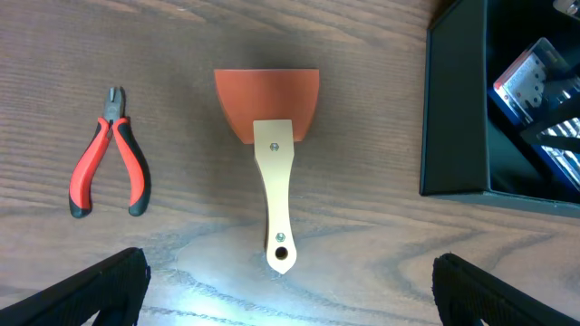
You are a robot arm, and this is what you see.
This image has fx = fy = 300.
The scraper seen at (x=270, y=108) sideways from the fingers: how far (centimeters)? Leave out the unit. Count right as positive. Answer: -2
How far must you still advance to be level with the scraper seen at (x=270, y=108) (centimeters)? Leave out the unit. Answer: 19
